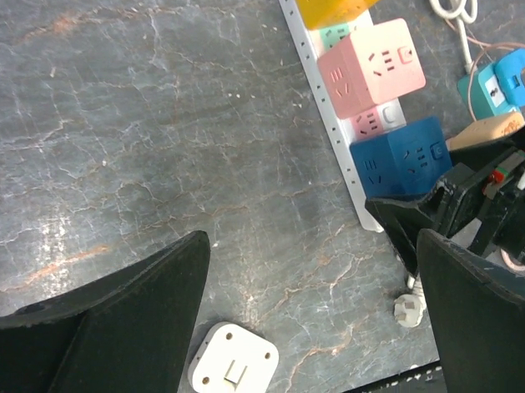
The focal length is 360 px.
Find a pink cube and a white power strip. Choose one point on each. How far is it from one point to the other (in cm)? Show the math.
Pink cube: pixel (371, 67), depth ≈ 27.9 cm
White power strip: pixel (306, 37), depth ≈ 32.3 cm
Difference in the image plane ≈ 6.6 cm
Depth difference = 32.3 - 27.9 = 4.4 cm
Straight-line distance = sqrt(difference in the image plane^2 + depth difference^2) = sqrt(6.6^2 + 4.4^2) = 7.9 cm
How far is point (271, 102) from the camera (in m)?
0.335
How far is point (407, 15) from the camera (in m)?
0.416
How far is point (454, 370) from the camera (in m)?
0.110
